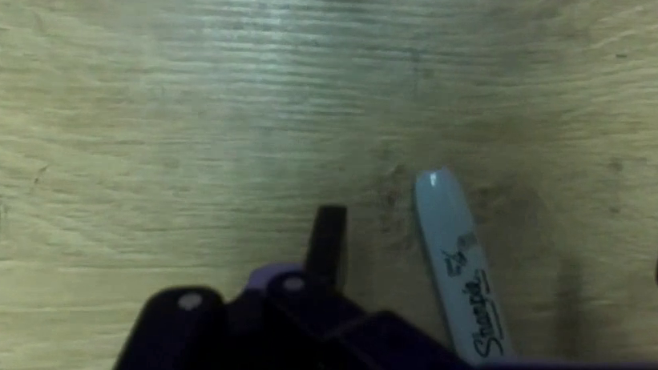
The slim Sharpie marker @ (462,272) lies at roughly 21.7 cm from the camera.
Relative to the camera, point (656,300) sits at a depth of 23.1 cm.
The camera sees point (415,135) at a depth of 22.7 cm.
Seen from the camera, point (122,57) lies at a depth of 22.8 cm.
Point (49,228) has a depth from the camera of 23.7 cm.
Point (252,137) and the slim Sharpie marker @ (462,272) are 9.6 cm apart.
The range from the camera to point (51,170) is 23.5 cm.
